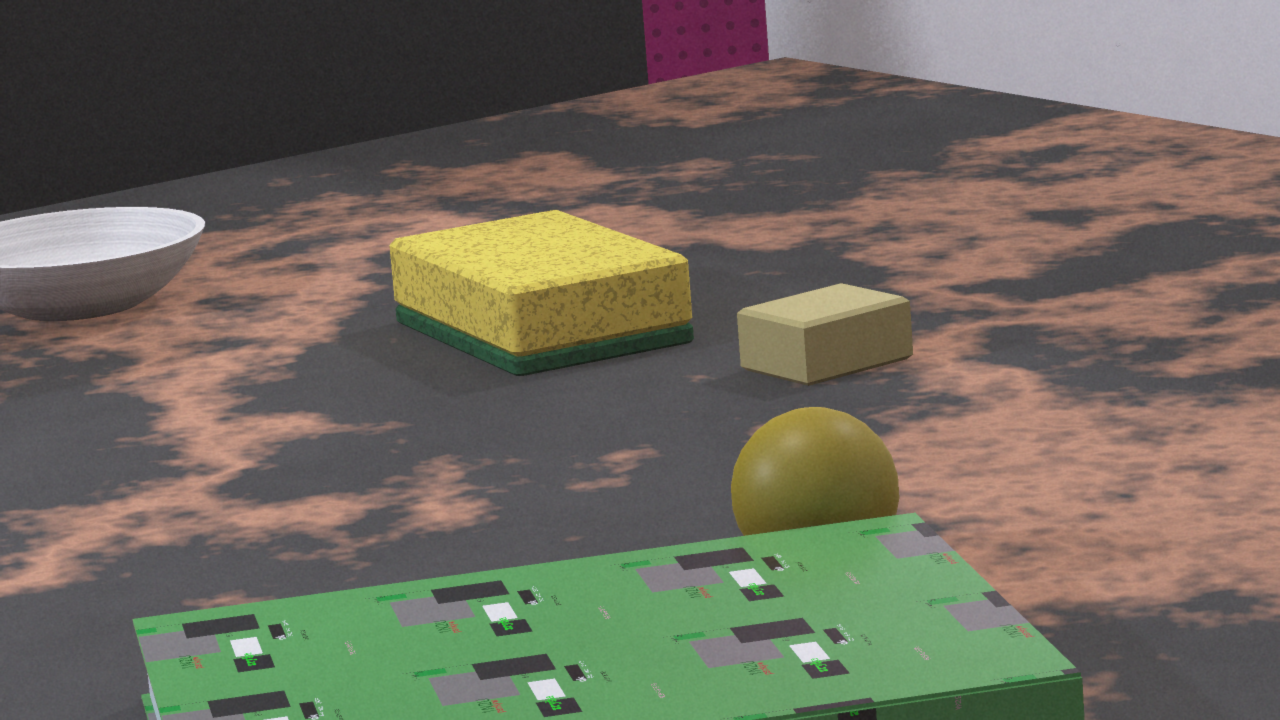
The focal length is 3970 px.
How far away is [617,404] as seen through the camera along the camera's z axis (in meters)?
1.193

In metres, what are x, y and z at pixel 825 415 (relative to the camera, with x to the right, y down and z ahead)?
(0.047, 0.014, 1.001)

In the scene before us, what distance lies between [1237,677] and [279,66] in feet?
3.037

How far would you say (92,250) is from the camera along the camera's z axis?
4.628 ft

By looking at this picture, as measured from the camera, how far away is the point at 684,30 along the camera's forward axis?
4.168 metres

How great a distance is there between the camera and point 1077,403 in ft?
3.786

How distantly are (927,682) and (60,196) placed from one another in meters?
0.916

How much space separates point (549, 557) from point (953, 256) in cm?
34.1

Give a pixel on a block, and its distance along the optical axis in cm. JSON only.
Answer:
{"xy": [825, 334], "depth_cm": 119.6}

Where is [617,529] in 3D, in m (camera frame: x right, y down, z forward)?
(-0.006, 0.045, 1.066)

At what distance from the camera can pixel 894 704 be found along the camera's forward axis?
33.66 inches

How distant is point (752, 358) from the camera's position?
1.215 metres

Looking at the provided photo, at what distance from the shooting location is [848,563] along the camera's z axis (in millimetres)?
953

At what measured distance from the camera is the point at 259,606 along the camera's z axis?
956 mm

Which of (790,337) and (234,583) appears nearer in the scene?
(234,583)

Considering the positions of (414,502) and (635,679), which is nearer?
(635,679)

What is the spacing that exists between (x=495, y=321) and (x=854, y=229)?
0.670ft

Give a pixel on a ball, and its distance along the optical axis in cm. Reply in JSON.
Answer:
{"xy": [812, 473], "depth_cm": 98.9}

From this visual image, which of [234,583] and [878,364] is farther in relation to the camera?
[878,364]
